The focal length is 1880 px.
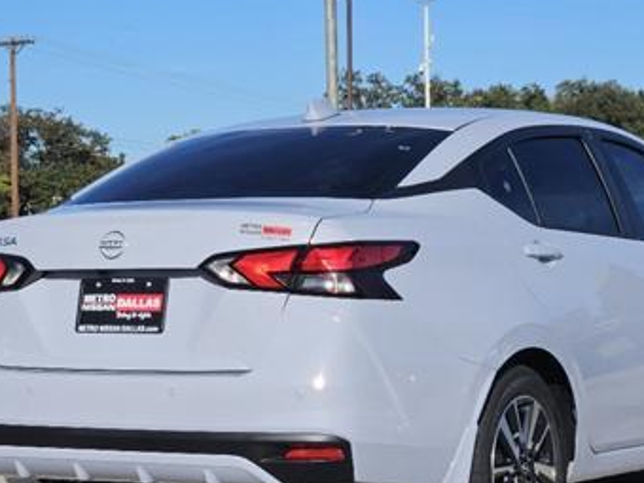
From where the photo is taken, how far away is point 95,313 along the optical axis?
255 inches

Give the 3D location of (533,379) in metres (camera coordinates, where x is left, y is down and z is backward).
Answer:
(-0.78, 0.51, -6.88)

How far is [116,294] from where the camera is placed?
253 inches

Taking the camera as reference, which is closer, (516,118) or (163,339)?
(163,339)

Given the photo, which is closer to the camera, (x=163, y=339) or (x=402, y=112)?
(x=163, y=339)

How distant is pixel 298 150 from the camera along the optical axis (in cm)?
721

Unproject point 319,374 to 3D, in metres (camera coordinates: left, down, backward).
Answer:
(0.01, 0.43, -6.09)

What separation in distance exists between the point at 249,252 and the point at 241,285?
11 centimetres

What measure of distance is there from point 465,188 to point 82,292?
4.75 ft

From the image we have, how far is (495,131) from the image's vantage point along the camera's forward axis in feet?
23.9

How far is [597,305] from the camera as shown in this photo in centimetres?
732

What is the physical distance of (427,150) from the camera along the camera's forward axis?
7.02 meters

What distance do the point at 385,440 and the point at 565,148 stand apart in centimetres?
200

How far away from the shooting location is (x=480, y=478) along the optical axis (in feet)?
21.5

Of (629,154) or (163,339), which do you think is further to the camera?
(629,154)

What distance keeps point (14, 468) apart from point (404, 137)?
6.34 ft

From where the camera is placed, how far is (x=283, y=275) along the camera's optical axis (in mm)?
6184

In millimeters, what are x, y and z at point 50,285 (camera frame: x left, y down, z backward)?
(955, 154, -6624)

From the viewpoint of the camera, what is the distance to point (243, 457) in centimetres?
612

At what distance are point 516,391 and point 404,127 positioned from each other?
1.19 m

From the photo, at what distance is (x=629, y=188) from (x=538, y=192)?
2.71ft
